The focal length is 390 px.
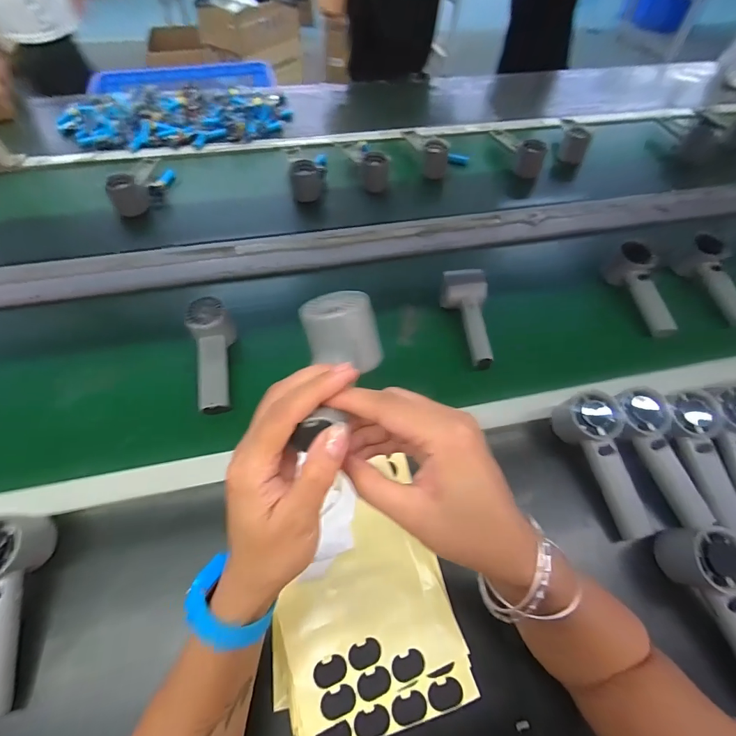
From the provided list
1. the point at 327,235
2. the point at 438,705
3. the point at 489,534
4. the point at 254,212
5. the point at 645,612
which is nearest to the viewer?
the point at 489,534

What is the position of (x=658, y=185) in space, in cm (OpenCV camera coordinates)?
(69.0, -43.5, 92.2)

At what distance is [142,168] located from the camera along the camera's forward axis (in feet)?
2.440

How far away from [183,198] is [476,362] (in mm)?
635

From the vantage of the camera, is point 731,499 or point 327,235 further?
point 327,235

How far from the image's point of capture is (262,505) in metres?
0.200

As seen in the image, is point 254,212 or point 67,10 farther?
point 67,10

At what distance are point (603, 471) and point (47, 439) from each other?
71.2 cm

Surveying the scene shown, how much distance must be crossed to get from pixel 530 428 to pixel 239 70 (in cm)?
163.4

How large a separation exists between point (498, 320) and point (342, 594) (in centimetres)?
45.6

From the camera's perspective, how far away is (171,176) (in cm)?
77.9

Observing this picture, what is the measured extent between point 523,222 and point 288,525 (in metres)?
0.701

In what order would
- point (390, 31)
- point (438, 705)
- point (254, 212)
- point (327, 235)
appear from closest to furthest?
point (438, 705)
point (327, 235)
point (254, 212)
point (390, 31)

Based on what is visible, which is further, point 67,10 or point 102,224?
point 67,10

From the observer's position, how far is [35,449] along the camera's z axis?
1.730ft

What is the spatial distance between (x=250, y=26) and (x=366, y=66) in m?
1.409

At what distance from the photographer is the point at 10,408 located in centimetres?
52.8

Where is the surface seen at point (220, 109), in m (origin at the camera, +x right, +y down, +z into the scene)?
(-0.336, -0.589, 0.883)

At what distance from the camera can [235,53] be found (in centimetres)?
221.1

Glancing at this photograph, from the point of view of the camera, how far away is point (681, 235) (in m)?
0.620

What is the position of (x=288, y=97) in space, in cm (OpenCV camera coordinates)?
(-20.8, -70.5, 101.2)

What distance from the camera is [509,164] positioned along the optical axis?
0.853 metres

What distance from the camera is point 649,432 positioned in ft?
1.418
